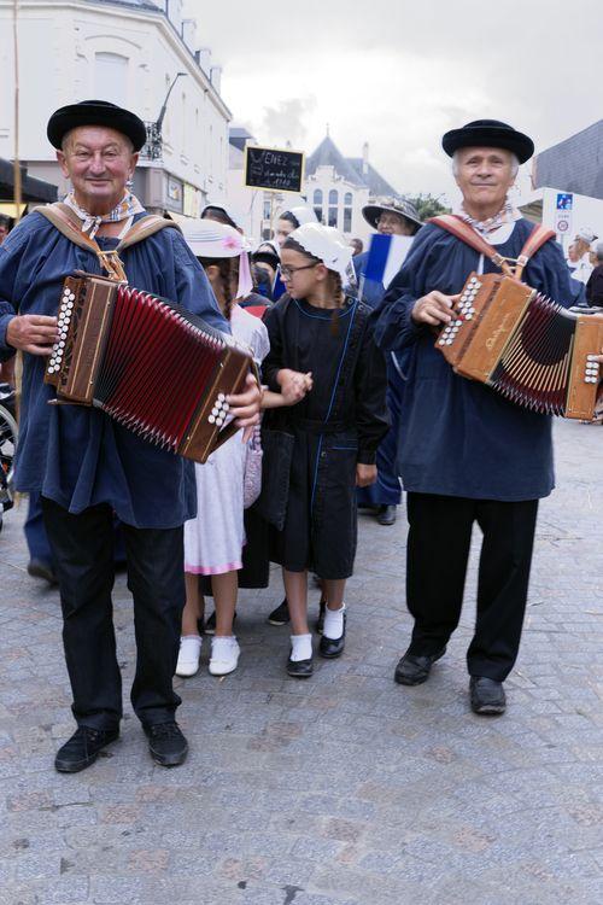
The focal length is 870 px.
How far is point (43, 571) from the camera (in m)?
4.77
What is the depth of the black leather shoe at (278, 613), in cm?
437.1
